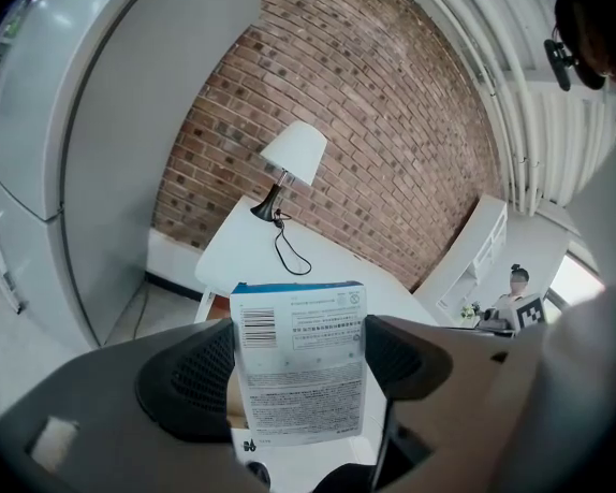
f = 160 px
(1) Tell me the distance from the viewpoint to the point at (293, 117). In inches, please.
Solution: 24.1 inches.
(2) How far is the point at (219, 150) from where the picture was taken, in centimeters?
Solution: 60.0 centimeters.
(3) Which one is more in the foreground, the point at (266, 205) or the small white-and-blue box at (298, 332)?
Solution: The small white-and-blue box at (298, 332).
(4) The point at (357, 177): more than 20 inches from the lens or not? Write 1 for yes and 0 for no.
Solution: 1
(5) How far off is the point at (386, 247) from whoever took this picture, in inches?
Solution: 45.3 inches.
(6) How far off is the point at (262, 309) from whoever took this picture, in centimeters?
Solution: 8.2 centimeters.
